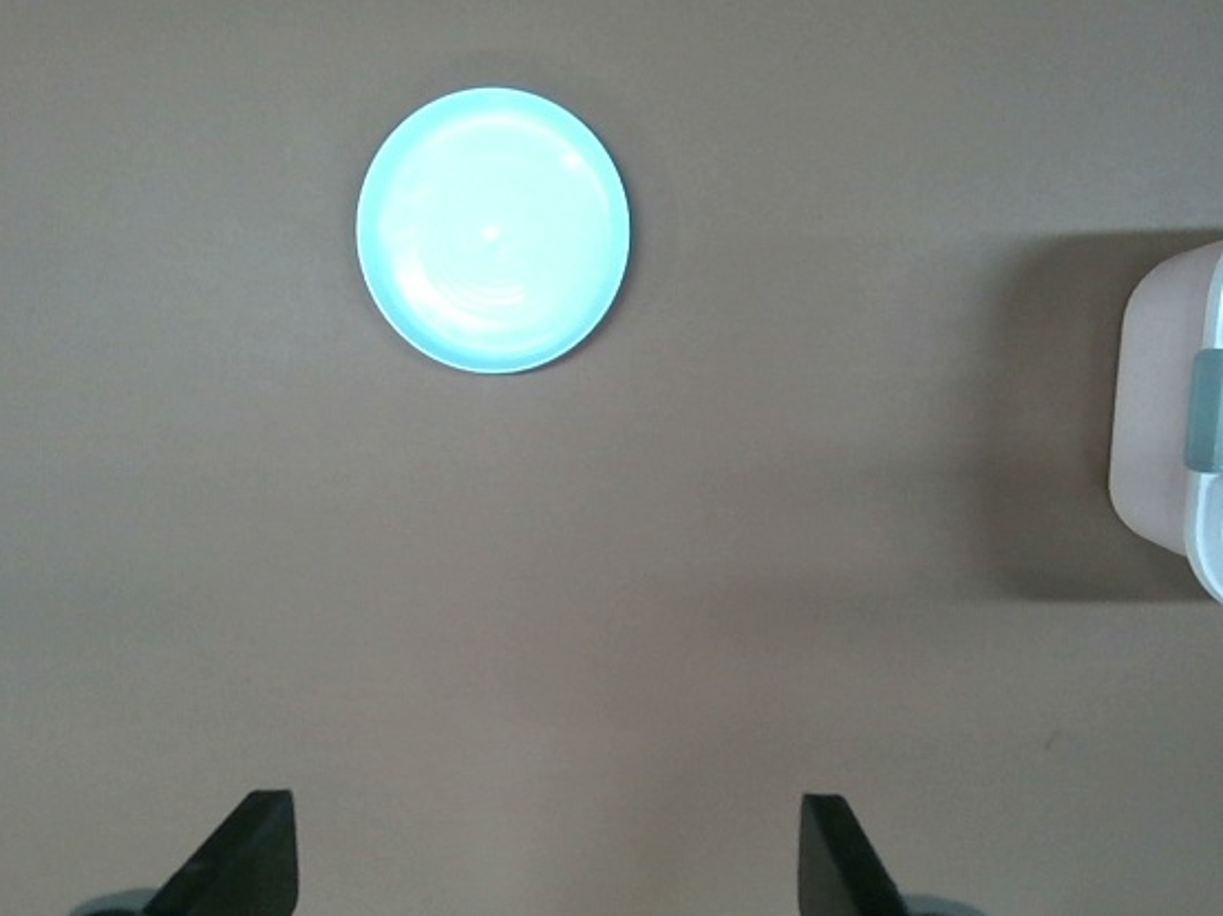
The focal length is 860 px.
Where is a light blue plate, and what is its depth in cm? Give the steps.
Position in the image: (493, 201)
Opposite edges: (492, 89), (492, 371)
Size in pixels = 371 - 89 = 282 px
Physical size ≈ 18.5 cm
Distance = focal length * physical size / size in pixels = 860 * 18.5 / 282 = 56.4 cm
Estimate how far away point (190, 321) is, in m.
0.61
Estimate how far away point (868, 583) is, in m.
0.62
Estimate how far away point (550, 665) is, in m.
0.64
